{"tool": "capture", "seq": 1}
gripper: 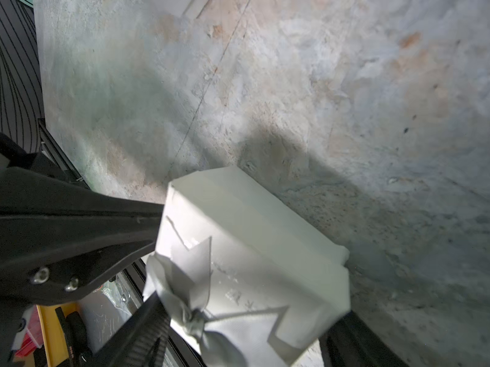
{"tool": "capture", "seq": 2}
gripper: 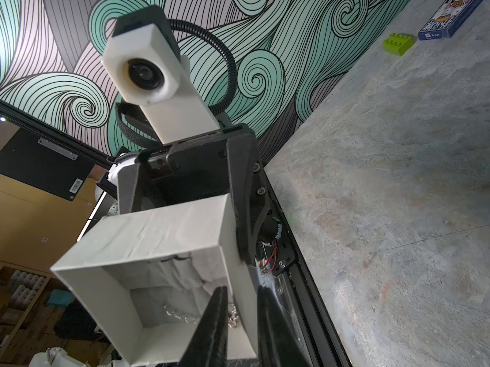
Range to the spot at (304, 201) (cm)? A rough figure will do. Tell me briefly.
51 centimetres or so.

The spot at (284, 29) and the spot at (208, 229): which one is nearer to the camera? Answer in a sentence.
I'd say the spot at (208, 229).

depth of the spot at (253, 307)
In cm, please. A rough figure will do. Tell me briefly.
12 centimetres, roughly.

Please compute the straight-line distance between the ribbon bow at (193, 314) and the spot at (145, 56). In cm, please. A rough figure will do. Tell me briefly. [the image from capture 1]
Straight line: 18 centimetres.

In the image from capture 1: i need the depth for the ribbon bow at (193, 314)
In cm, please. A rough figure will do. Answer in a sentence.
It's 8 centimetres away.

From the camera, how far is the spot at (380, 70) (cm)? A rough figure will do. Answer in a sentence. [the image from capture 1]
The depth is 8 centimetres.

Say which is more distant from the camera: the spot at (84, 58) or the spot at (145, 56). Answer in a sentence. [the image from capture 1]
The spot at (84, 58) is deeper.

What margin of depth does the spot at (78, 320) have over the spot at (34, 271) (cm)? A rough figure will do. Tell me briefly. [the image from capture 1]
Something like 36 centimetres.

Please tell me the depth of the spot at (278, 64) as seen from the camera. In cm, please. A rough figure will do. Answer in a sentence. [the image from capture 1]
That's 10 centimetres.

